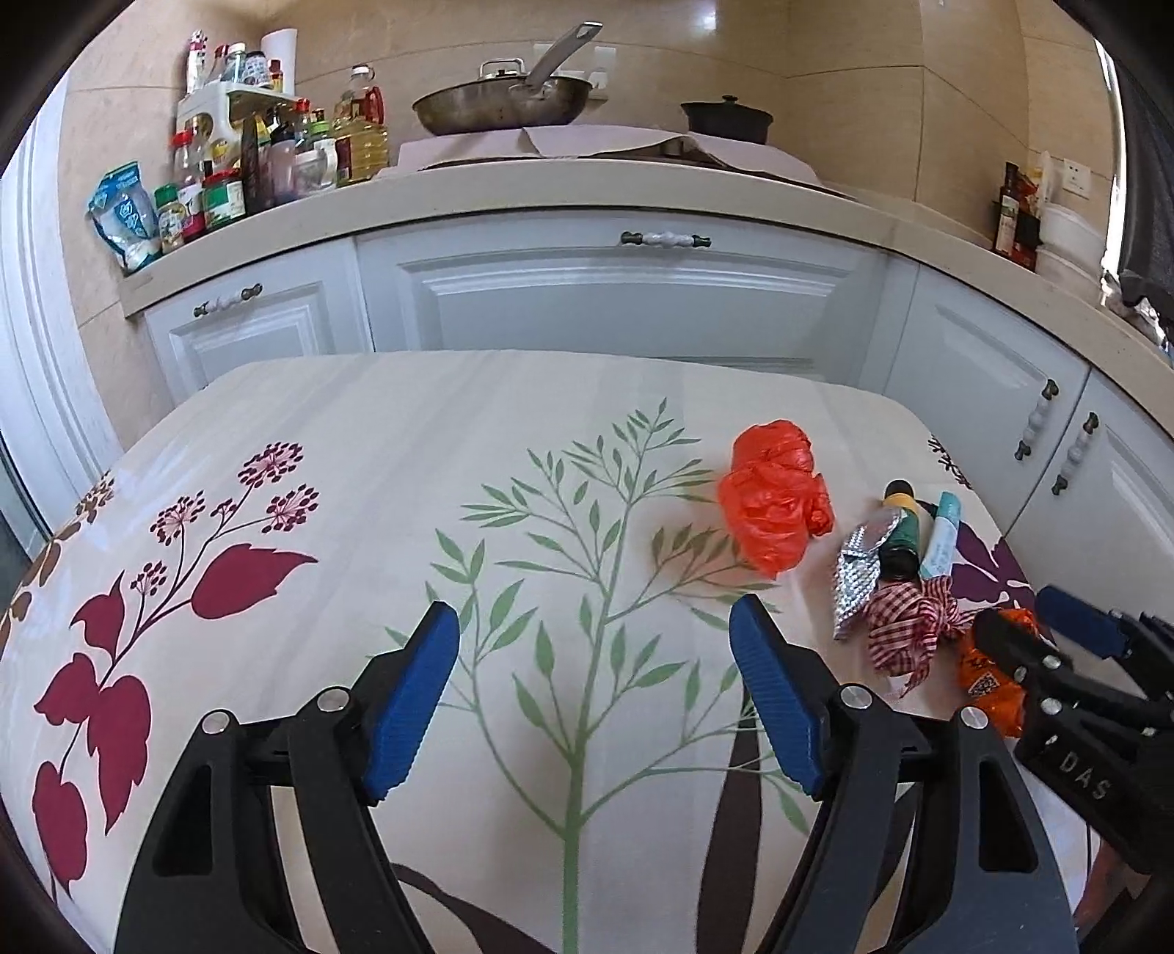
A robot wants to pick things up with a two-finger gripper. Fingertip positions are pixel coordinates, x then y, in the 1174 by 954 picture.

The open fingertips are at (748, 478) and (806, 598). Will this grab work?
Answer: No

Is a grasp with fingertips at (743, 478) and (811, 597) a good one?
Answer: No

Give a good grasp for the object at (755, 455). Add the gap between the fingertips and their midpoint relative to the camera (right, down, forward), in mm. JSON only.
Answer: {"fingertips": [[716, 465], [819, 550]], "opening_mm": 75, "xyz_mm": [87, 6, 217]}

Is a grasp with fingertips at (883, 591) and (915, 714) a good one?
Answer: Yes

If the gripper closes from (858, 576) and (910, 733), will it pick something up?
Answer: Yes

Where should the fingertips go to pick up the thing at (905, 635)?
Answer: [[840, 578], [935, 727]]

